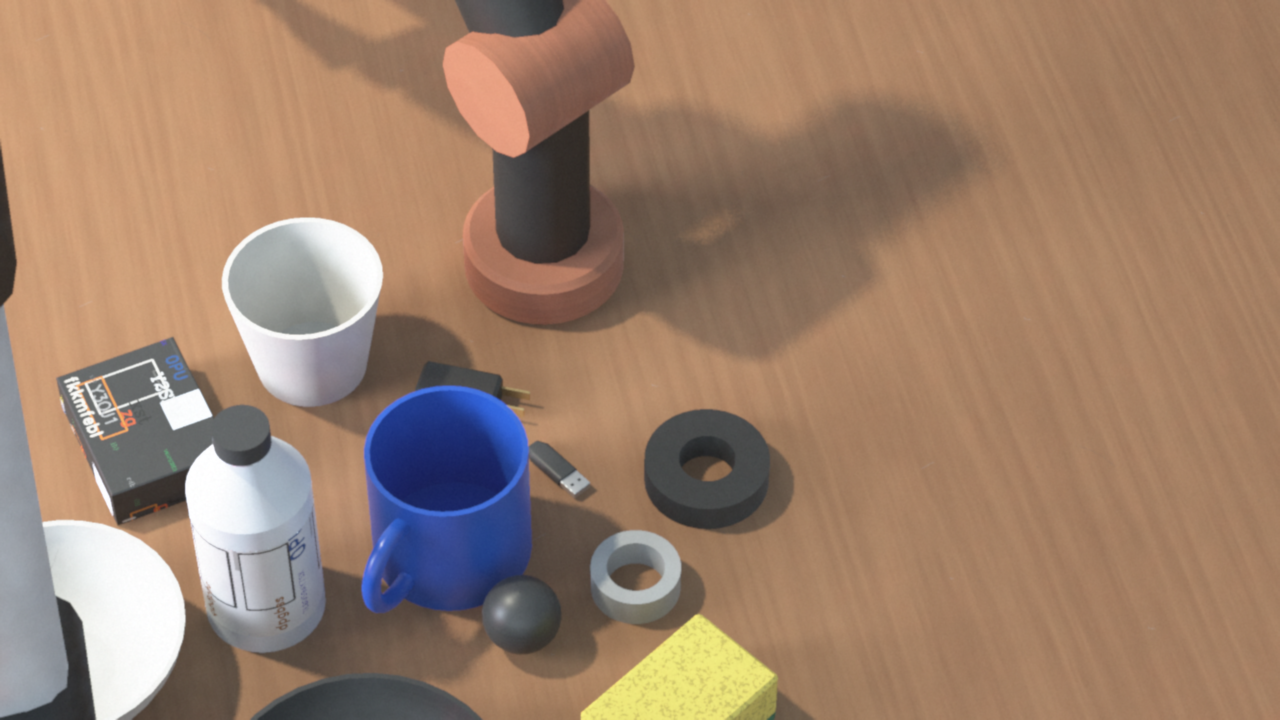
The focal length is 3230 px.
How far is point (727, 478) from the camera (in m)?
1.80
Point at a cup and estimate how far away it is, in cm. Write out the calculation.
Pixel: (305, 299)
Edges: (280, 399), (313, 218)
Size in the image = sqrt((313 - 280)**2 + (399 - 218)**2) = 184 px
Real size ~ 10.5 cm
Depth = focal length * real size / size in the image = 3230 * 10.5 / 184 = 184.3 cm
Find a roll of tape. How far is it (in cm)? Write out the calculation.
Pixel: (706, 496)
Edges: (644, 469), (769, 469)
Size in the image = 769 - 644 = 125 px
Real size ~ 7.0 cm
Depth = focal length * real size / size in the image = 3230 * 7.0 / 125 = 180.9 cm
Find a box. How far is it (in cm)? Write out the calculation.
Pixel: (138, 426)
Edges: (85, 456), (204, 400)
Size in the image = sqrt((204 - 85)**2 + (456 - 400)**2) = 132 px
Real size ~ 7.4 cm
Depth = focal length * real size / size in the image = 3230 * 7.4 / 132 = 181.1 cm
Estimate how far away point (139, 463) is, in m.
1.79
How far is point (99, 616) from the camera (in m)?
1.76
